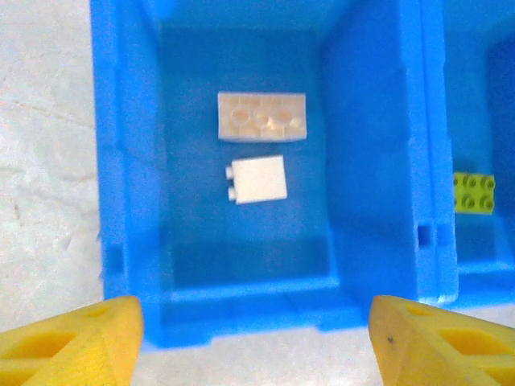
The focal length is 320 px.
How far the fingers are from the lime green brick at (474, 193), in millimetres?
239 millimetres
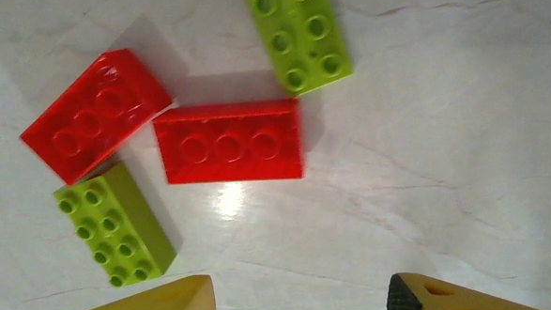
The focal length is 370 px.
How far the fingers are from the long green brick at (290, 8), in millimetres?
109 millimetres
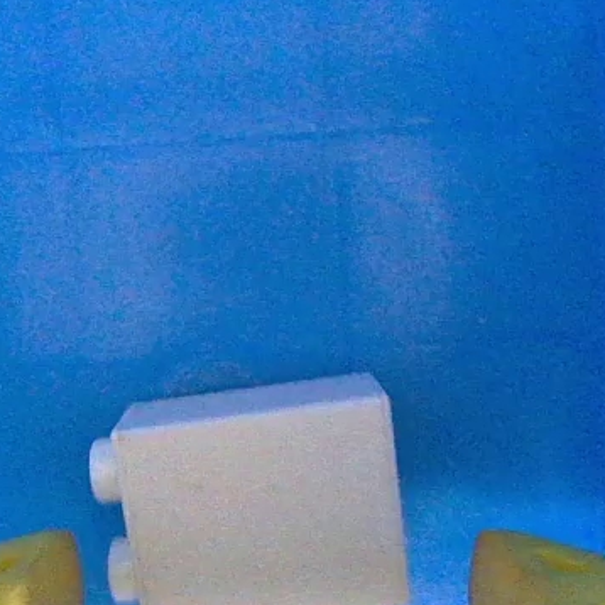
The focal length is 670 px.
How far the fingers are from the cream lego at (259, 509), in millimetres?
9 millimetres
